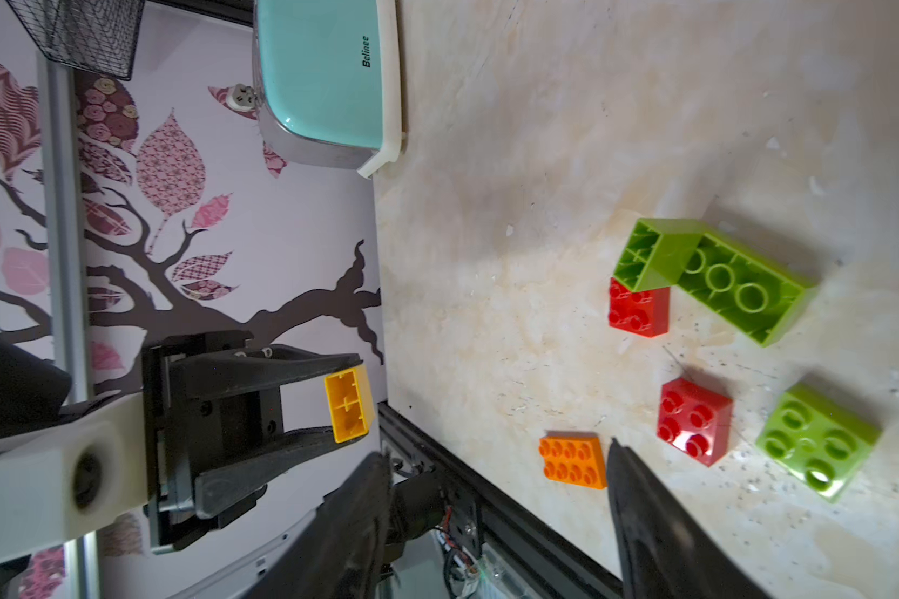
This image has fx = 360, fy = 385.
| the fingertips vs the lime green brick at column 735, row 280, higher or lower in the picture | lower |
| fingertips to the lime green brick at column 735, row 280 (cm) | 15 |
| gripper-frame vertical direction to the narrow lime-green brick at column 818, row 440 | down |
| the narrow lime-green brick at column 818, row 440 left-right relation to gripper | right |
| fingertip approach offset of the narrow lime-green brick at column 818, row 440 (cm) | 5 |
